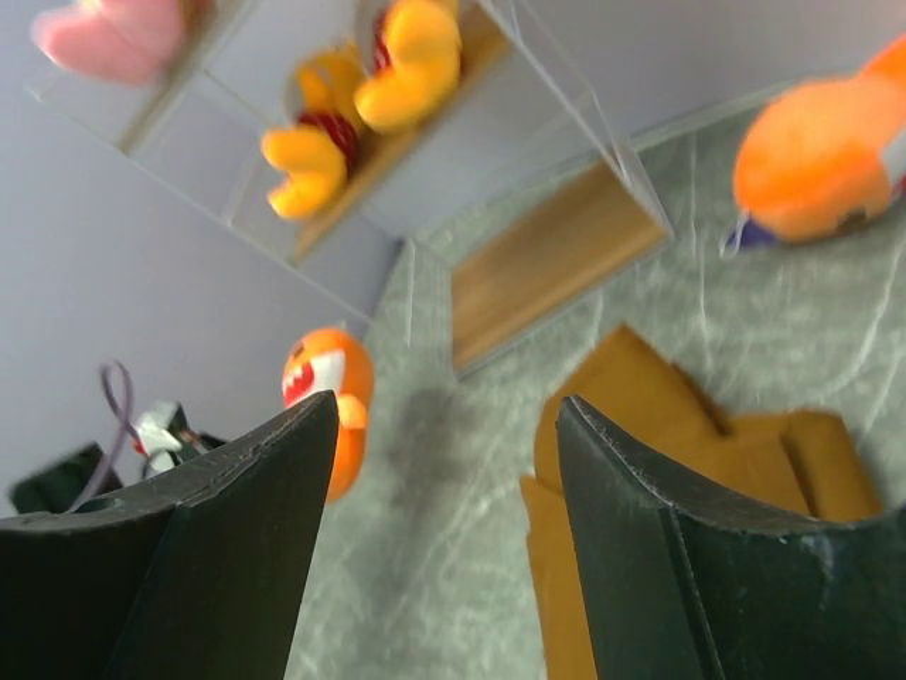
Input: In a per-half count of items, which half's total, right or left, does the brown cloth seen at (794, 461) not add to?
[A] right
[B] left
Output: B
Input: If I flick the brown cloth seen at (794, 461) sideways toward whichever left-or-right border of the image is closest, does it go right or left?
[A] right
[B] left
Output: A
